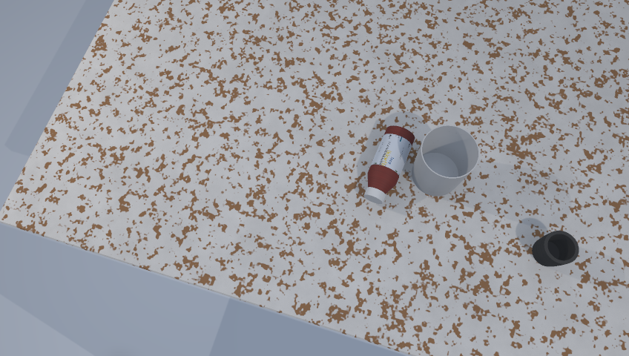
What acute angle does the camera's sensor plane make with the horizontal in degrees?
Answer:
19
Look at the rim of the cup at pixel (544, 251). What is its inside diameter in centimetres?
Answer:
4
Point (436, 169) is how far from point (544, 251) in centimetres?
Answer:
19
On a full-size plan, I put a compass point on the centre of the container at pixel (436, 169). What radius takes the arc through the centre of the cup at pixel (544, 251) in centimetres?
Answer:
20
